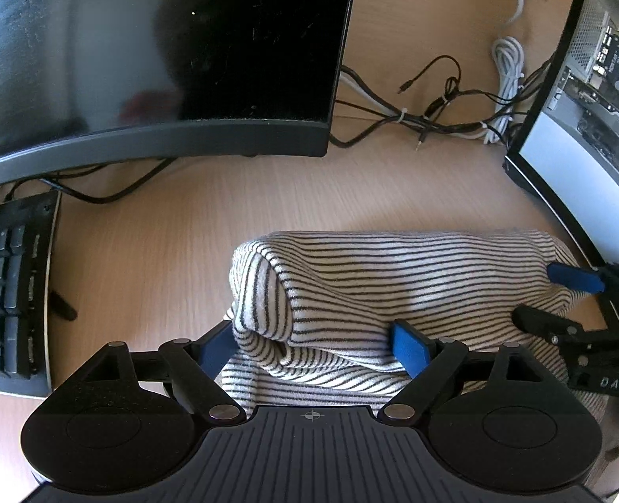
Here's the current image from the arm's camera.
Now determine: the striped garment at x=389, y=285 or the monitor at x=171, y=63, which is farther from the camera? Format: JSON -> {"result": "striped garment"}
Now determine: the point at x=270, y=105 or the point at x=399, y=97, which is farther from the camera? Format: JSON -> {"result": "point at x=399, y=97"}
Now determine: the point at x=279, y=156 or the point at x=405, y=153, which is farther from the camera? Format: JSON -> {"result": "point at x=405, y=153"}
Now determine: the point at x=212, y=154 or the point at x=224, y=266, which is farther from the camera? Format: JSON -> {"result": "point at x=224, y=266"}
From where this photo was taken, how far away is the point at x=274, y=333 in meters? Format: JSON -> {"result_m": 0.11}
